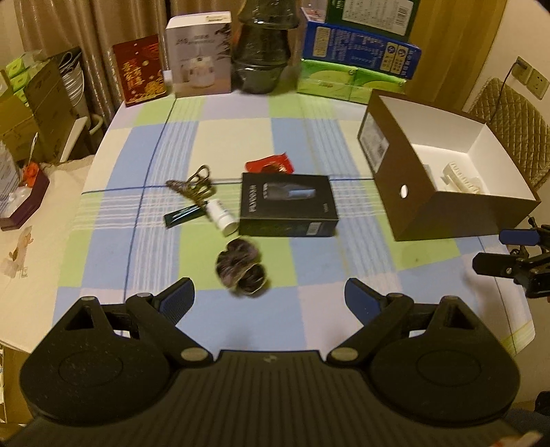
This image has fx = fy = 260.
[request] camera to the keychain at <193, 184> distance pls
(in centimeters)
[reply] 37.7 centimeters
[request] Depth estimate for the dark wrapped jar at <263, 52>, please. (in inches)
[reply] 17.7 inches
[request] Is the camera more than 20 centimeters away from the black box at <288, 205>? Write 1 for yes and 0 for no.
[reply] 1
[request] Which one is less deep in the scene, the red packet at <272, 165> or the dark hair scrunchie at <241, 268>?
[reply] The dark hair scrunchie
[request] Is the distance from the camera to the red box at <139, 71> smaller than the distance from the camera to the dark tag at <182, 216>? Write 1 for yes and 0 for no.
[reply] 0
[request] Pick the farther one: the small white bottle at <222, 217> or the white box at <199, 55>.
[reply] The white box
